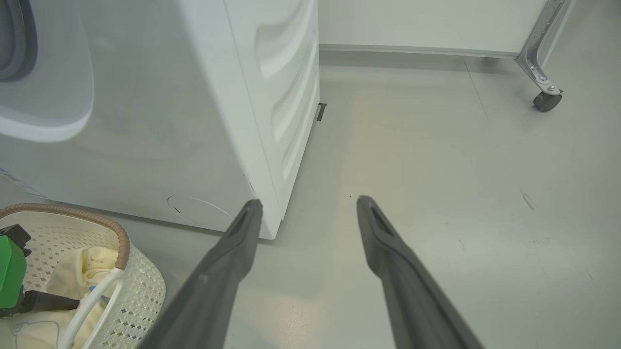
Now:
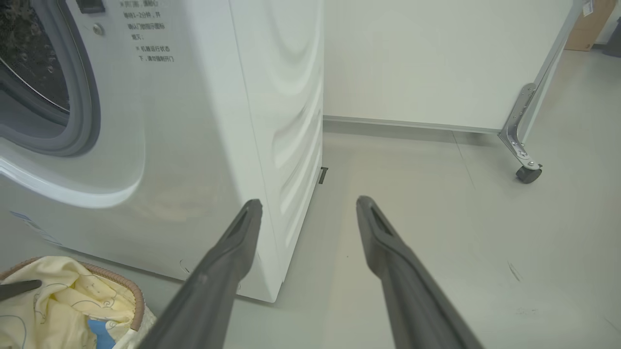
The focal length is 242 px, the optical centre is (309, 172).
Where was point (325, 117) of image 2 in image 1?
[321, 47]
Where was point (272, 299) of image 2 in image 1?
[272, 237]
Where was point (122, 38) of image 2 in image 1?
out of view
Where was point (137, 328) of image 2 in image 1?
[123, 267]
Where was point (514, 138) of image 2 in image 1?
[533, 62]
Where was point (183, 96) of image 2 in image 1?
out of view
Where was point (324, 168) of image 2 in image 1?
[322, 104]
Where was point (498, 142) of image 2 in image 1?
[515, 67]
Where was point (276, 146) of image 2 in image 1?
[258, 49]
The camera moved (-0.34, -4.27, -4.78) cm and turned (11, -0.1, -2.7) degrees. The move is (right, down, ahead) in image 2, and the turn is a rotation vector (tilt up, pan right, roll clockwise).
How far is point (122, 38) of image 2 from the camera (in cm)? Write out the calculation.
Match in image 1: out of view, so can't triangulate
Depth ≈ 15.2 cm
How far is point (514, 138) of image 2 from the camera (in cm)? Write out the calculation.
Match in image 1: (533, 62)
Lens distortion: too large to triangulate
Depth ≈ 72.5 cm
